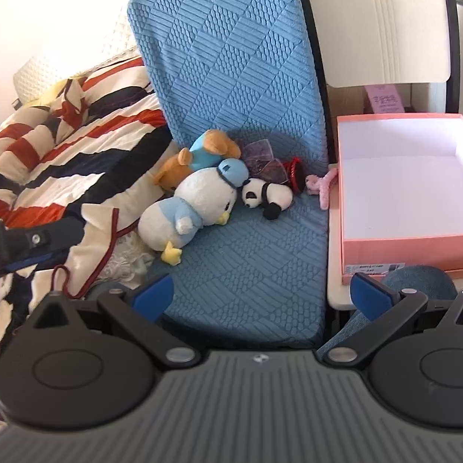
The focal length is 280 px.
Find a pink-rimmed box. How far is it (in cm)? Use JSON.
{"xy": [424, 161], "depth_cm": 52.4}
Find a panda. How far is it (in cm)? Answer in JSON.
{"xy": [275, 198], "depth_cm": 50.2}
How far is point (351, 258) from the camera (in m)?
0.33
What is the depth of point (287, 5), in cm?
34.6
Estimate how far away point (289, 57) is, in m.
0.41
